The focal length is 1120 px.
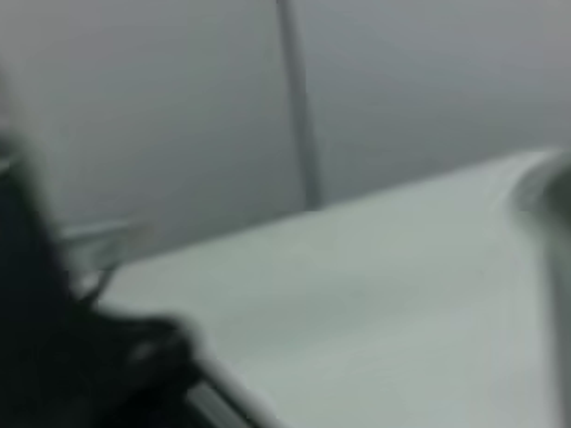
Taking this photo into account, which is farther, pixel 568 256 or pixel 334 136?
pixel 334 136

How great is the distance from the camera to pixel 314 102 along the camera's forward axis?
0.90 m

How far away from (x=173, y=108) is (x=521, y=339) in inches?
13.95

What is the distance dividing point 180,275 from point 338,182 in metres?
0.20

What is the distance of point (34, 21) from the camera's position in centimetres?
83.5

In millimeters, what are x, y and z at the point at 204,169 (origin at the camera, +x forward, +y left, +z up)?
(909, 65, 36)

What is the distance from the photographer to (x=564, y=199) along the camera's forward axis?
1.337 ft

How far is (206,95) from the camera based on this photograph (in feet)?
2.90

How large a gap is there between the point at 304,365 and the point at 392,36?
0.33 metres

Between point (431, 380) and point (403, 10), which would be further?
point (403, 10)

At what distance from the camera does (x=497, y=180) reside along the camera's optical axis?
84.8cm

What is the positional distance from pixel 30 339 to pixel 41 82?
575mm

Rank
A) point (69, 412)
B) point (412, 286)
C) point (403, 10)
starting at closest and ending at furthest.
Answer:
point (69, 412) → point (412, 286) → point (403, 10)

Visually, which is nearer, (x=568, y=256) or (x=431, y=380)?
(x=568, y=256)

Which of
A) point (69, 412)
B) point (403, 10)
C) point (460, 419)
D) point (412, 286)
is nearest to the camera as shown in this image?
point (69, 412)

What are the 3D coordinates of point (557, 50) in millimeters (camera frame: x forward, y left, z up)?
(919, -211, 126)

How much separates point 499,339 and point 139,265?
28.3 cm

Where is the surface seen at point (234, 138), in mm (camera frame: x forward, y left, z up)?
(902, 41, 61)

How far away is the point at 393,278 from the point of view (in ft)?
2.44

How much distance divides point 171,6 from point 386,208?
8.63 inches

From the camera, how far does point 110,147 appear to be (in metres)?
0.89

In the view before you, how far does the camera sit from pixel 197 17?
856mm

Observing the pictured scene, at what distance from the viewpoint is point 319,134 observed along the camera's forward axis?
3.003 feet
